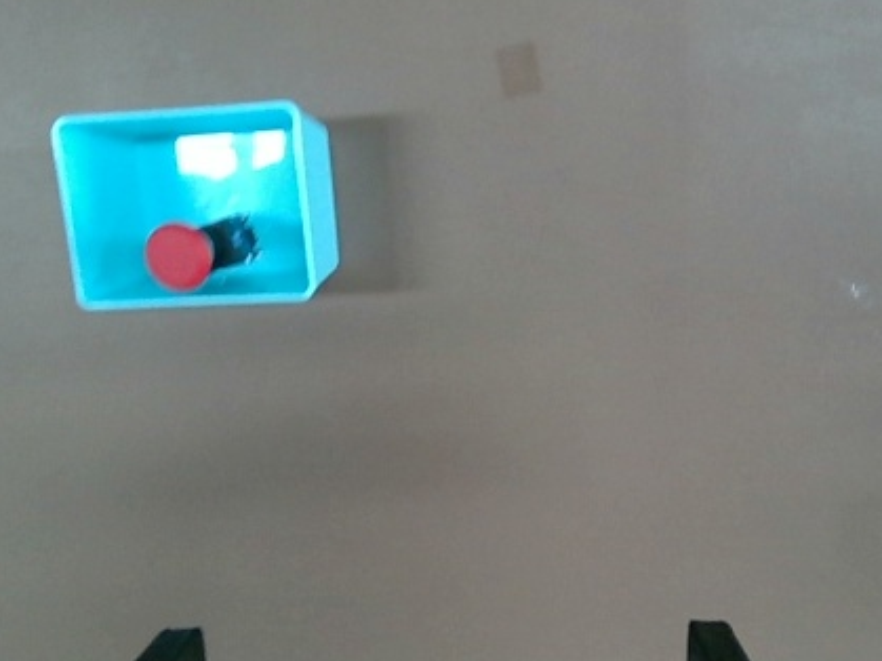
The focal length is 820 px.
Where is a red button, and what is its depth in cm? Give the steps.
Pixel: (182, 253)
Opposite edges: (146, 256), (213, 256)
Apparent size = 213 - 146 = 67 px
Actual size ≈ 3.7 cm
Depth = focal length * actual size / apparent size = 820 * 3.7 / 67 = 45.3 cm
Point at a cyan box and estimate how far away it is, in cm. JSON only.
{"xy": [152, 177], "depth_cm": 52.7}
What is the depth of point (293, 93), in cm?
50.8
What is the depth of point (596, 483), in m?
0.539
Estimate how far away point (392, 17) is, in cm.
49.4
